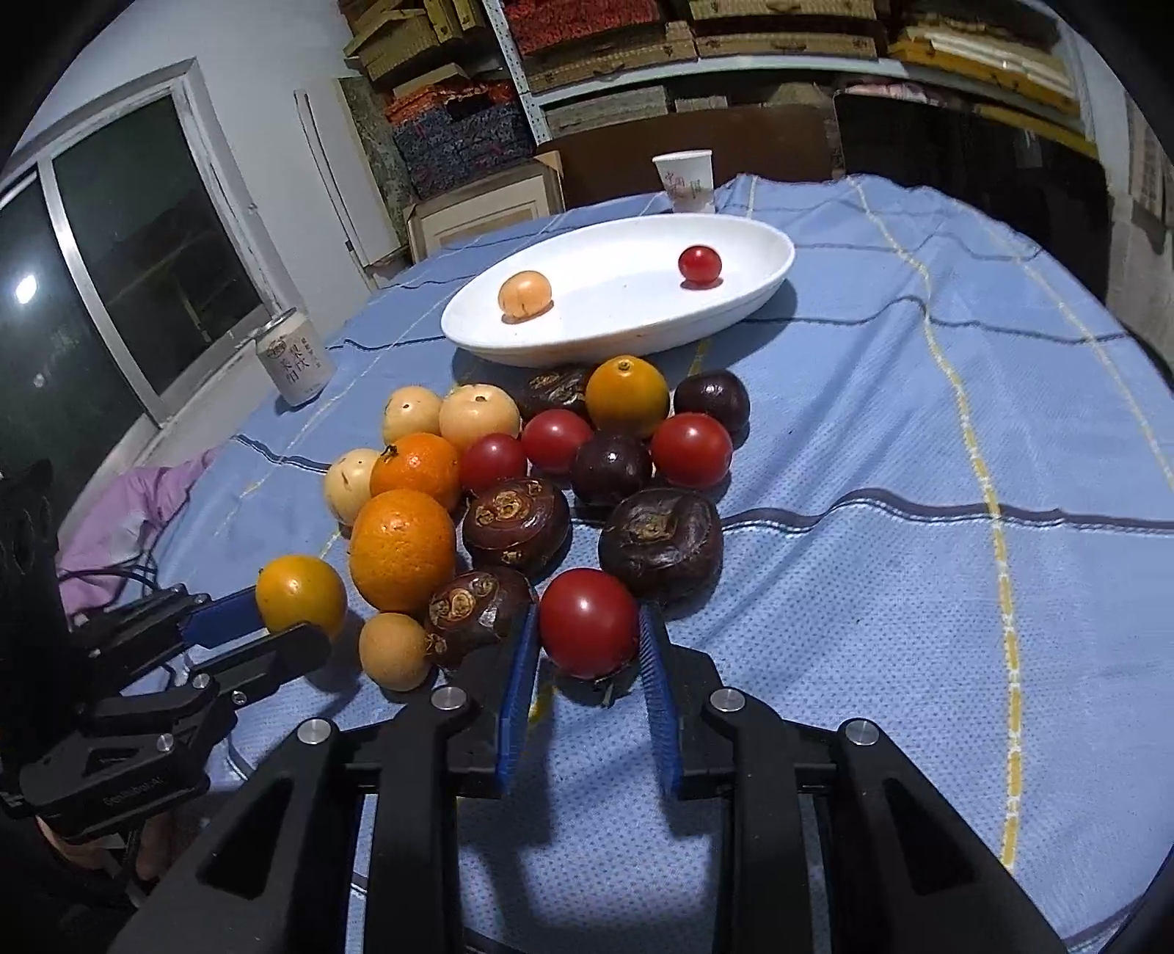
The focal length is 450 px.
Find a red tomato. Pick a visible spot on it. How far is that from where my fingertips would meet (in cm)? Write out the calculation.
Where the fingertips would meet: pixel (593, 624), depth: about 12.9 cm
Red tomato: pixel (588, 621), depth: about 11.7 cm
Ahead = object depth - fingertip depth = 11.7 - 12.9 = -1.2 cm
Right of the fingertips: about -0.2 cm
Down from the fingertips: about -0.5 cm
Distance = sqrt(ahead^2 + right^2 + down^2) = sqrt((-1.2)^2 + (-0.2)^2 + (-0.5)^2) = 1.3 cm
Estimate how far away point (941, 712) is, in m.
0.089
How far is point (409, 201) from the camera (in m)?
1.415
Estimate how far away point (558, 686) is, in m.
0.133
